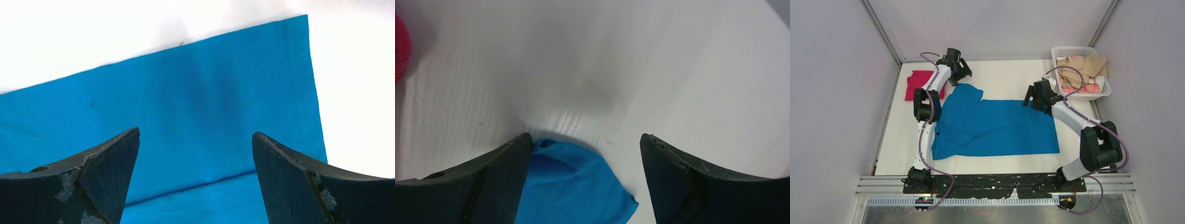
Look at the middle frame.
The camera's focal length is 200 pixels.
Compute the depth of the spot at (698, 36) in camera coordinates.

17.3 centimetres

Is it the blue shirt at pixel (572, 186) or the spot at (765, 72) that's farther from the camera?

the spot at (765, 72)

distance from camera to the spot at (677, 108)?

19.9 centimetres

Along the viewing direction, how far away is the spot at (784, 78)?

25.5 centimetres

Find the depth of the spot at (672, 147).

11.2 centimetres

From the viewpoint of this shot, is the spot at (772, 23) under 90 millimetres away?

no

